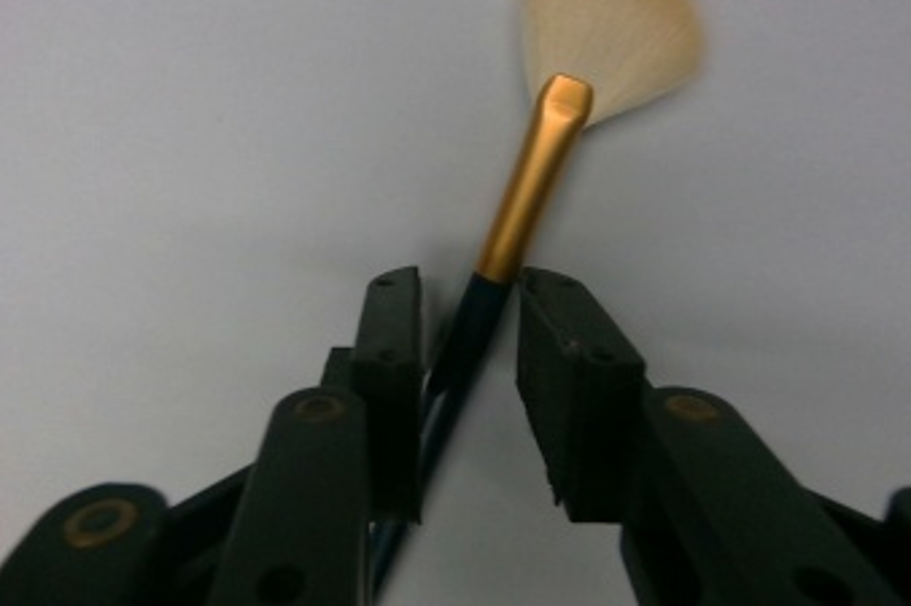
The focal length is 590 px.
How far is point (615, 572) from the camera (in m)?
0.115
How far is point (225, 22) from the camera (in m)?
0.105
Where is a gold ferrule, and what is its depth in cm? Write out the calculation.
Position in the image: (561, 114)
Edge pixels: (499, 280), (574, 78)
Apparent size = √((574 - 499)² + (280 - 78)²) = 215 px
Physical size ≈ 3.5 cm
Depth = focal length × physical size / apparent size = 590 × 3.5 / 215 = 9.6 cm
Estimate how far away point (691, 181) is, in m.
0.098
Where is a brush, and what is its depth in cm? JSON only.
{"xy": [613, 30], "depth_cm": 9.3}
